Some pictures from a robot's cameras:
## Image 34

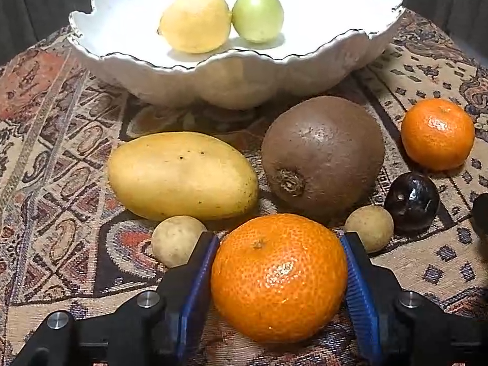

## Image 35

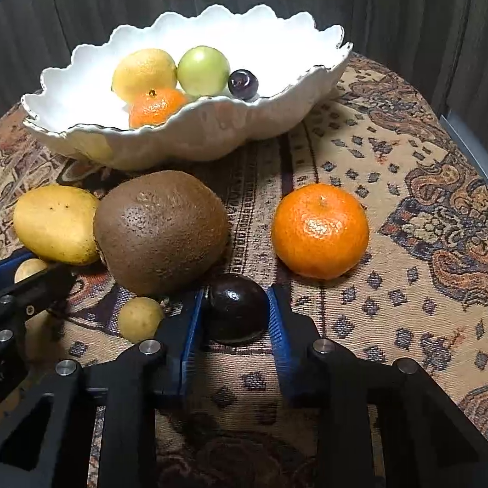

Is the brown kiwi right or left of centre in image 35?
left
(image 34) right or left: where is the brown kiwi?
right
